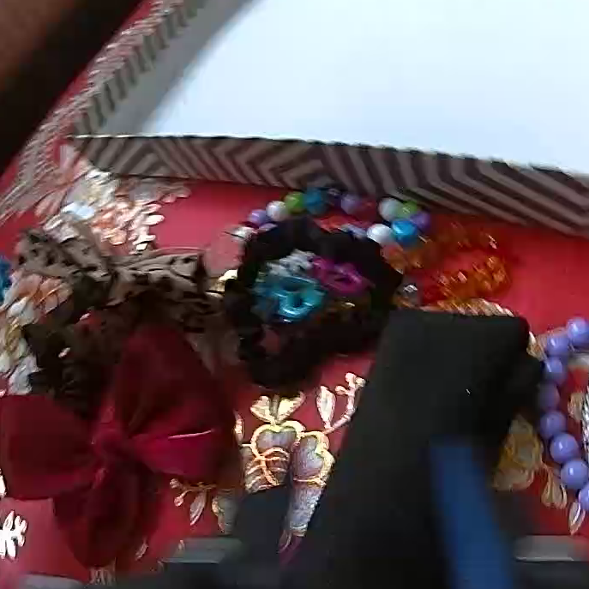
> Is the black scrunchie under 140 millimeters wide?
yep
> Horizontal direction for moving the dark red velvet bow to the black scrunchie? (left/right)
right
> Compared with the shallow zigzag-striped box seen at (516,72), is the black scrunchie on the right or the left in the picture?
left
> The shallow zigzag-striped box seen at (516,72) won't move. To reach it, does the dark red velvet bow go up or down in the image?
up
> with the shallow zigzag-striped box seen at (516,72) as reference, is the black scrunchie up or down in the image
down
